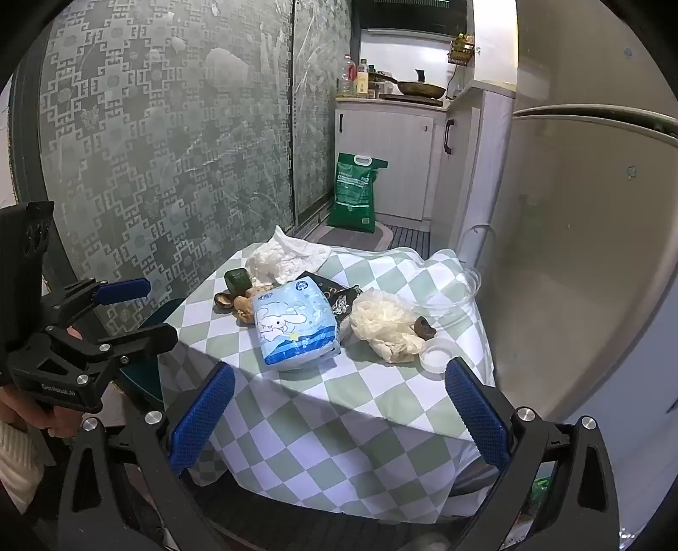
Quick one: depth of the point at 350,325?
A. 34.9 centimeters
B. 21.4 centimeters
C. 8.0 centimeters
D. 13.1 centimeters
B
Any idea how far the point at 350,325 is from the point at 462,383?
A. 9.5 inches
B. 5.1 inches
B
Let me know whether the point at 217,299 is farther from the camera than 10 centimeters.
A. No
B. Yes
B
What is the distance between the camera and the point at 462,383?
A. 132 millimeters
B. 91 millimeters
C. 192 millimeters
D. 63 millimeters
B
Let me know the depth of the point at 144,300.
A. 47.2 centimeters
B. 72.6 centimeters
A
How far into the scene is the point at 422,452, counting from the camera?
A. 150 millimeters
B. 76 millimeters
A
